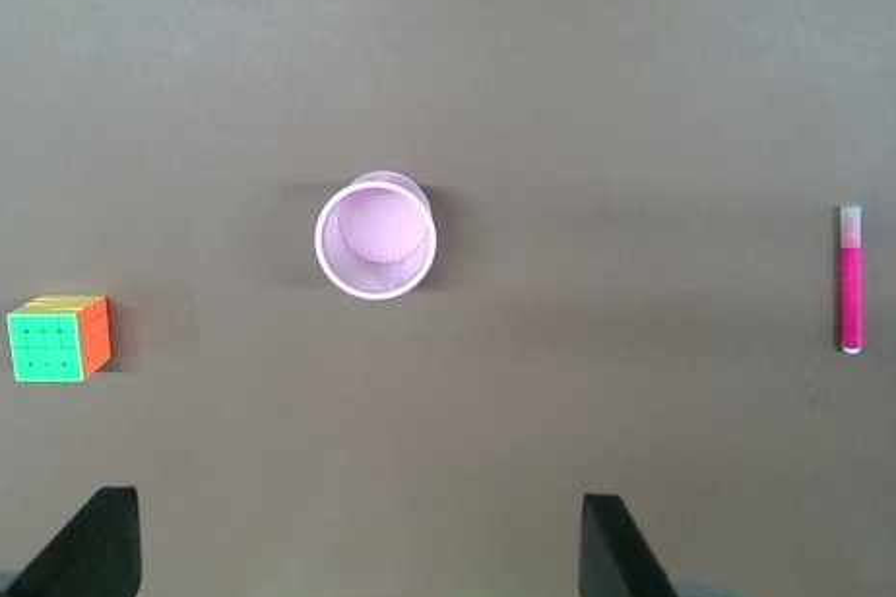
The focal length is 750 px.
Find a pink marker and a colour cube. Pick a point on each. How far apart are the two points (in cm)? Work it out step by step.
Pink marker: at (852, 214), depth ≈ 64.0 cm
Colour cube: at (59, 334), depth ≈ 62.9 cm
Difference in the image plane ≈ 68.2 cm
Depth difference = 64.0 − 62.9 = 1.1 cm
Straight-line distance = √(difference in the image plane² + depth difference²) = √(68.2² + 1.1²) = 68.2 cm
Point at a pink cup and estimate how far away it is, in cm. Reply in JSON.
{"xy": [373, 229], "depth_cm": 65.0}
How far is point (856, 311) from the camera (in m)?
0.653
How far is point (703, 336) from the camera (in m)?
0.670
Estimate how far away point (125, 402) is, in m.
0.703
